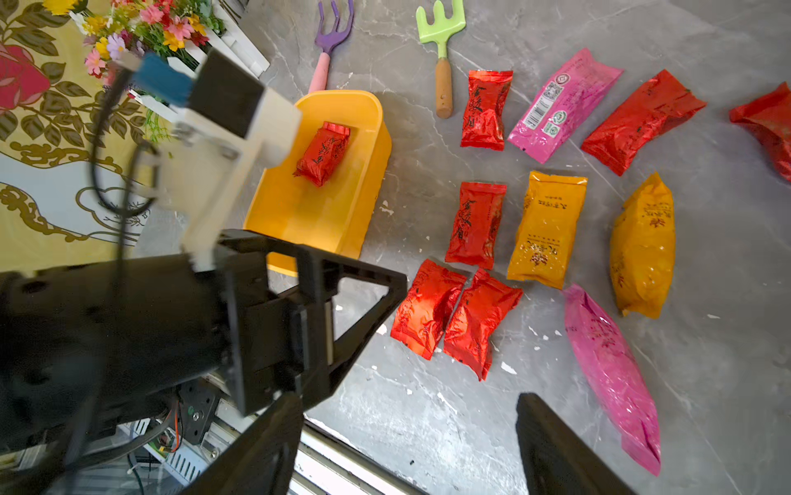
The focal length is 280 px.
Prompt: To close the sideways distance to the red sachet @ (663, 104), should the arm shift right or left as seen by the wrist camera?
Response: right

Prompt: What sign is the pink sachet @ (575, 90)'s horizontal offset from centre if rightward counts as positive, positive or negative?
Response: positive

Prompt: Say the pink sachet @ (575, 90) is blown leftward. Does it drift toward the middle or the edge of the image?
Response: the middle

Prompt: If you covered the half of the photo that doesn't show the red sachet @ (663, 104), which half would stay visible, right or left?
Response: right

